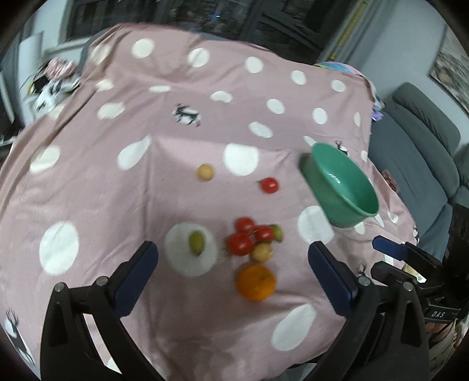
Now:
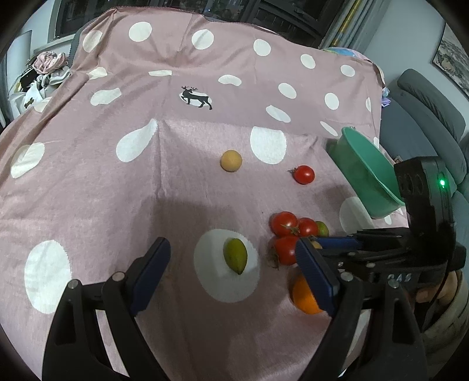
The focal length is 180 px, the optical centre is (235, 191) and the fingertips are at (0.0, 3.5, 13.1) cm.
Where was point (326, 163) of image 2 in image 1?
[294, 175]
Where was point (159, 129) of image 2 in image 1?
[151, 144]
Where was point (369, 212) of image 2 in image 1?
[331, 220]
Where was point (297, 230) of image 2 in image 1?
[253, 233]
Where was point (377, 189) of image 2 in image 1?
[339, 200]
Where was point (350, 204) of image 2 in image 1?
[310, 212]
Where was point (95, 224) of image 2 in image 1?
[99, 213]
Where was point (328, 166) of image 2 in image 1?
[295, 178]
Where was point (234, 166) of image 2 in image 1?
[207, 177]
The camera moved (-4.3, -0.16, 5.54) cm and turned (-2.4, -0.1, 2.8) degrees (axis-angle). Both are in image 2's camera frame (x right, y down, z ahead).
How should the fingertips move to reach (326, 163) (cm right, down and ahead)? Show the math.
Same point in image 1: (294, 175)
Lens distortion: too large to triangulate
Depth ≈ 27.5 cm
Right of the camera ≈ 15.6 cm
Down from the camera ≈ -4.9 cm
From the fingertips = (right, down, depth) − fingertips = (15.6, -4.9, 27.5) − (0.0, 3.5, 13.1) = (15.6, -8.4, 14.4) cm
Between the fingers? no
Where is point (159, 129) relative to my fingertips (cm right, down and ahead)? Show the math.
Same point in image 1: (151, 144)
Lens distortion: too large to triangulate
Depth ≈ 19.1 cm
Right of the camera ≈ -9.1 cm
Down from the camera ≈ -7.4 cm
From the fingertips = (right, down, depth) − fingertips = (-9.1, -7.4, 19.1) − (0.0, 3.5, 13.1) = (-9.1, -10.9, 6.0) cm
Between the fingers? no
